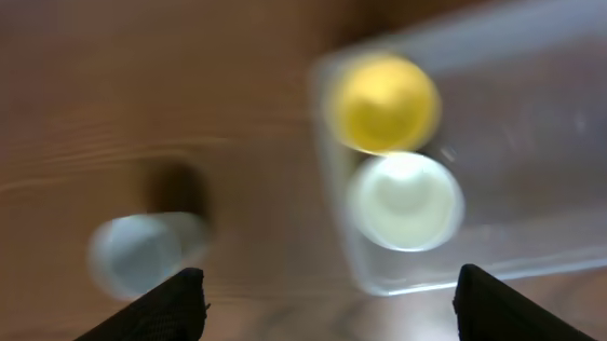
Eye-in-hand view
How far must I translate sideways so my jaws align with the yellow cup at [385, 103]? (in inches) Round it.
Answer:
Right: 2in.
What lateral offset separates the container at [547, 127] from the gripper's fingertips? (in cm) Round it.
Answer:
Right: 22cm.
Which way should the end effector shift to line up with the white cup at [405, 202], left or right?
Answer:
Right.
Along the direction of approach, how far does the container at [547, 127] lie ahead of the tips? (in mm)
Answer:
245mm.
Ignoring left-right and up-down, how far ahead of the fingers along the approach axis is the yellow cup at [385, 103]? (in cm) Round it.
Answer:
21cm.
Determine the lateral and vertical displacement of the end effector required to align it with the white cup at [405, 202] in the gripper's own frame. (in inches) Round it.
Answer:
Right: 3in; down: 3in.
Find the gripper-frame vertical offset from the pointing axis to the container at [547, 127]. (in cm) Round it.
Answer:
Down: 5cm.
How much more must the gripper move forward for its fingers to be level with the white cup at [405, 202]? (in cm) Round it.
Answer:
16cm.
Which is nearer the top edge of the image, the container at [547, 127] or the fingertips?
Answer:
The container at [547, 127].
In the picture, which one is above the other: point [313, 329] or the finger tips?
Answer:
The finger tips.
